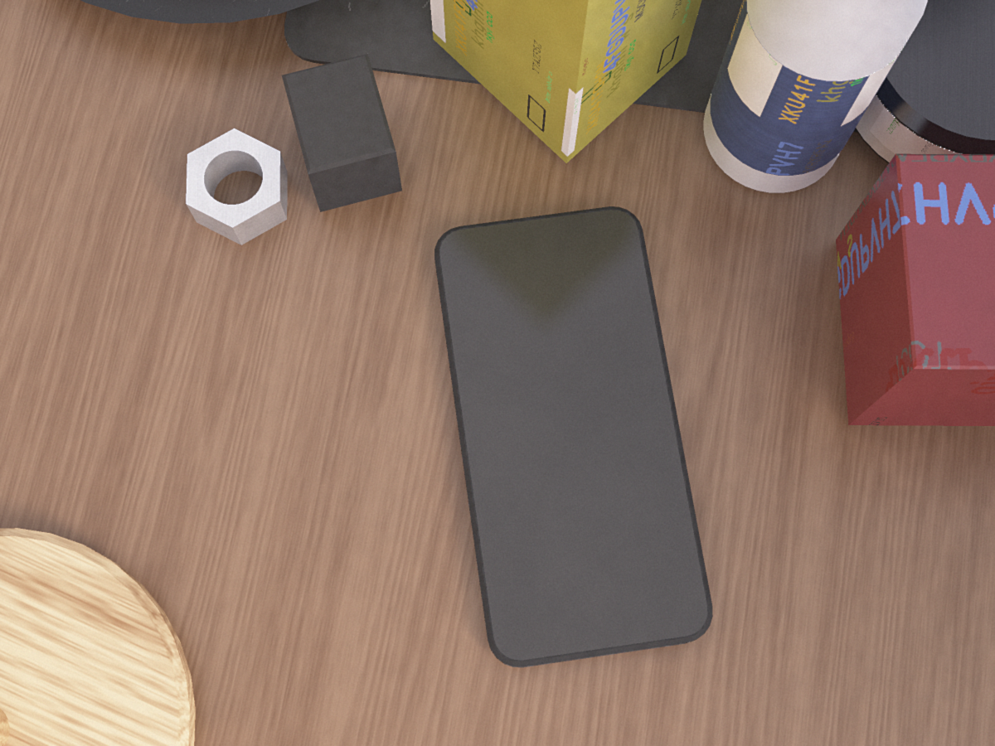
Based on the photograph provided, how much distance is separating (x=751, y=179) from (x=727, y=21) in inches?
2.64

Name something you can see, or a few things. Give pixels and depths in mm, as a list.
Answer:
- nut (225, 162): 462 mm
- phone (570, 438): 437 mm

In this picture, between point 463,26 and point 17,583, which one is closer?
point 17,583

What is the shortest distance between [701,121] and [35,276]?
0.800 ft

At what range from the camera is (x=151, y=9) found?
46.7cm

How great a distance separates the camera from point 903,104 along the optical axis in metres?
0.440

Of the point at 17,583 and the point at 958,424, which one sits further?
the point at 958,424

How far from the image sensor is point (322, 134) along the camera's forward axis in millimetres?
437

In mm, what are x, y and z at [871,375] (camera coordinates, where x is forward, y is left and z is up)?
(420, -120, -1)

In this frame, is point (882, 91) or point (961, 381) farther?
point (882, 91)

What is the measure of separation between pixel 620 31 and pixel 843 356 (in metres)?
0.138

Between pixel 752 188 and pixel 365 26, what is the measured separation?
15.4 centimetres

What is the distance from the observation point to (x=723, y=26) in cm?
48.6

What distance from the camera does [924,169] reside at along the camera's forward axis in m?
0.394

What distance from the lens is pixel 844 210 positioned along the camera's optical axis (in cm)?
46.9

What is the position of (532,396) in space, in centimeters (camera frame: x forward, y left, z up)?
(44.1, -1.2, -0.8)

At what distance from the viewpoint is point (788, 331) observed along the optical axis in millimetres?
456

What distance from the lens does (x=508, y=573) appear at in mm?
425
